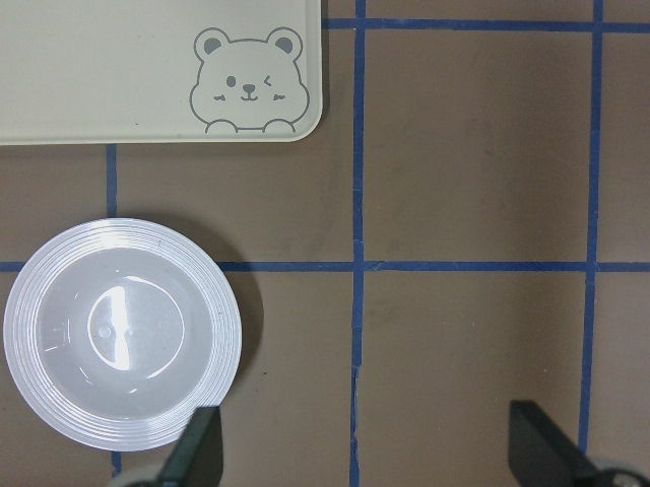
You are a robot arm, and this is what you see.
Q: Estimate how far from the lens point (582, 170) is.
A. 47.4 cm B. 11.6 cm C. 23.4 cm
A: A
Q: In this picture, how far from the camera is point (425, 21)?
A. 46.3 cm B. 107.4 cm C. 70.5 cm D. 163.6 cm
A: A
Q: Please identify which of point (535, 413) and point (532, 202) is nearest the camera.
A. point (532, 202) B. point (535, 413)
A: B
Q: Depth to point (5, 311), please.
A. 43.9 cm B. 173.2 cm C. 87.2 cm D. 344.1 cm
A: A
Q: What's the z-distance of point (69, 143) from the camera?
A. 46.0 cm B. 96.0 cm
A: A
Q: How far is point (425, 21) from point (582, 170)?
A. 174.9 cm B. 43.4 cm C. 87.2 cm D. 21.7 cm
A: D
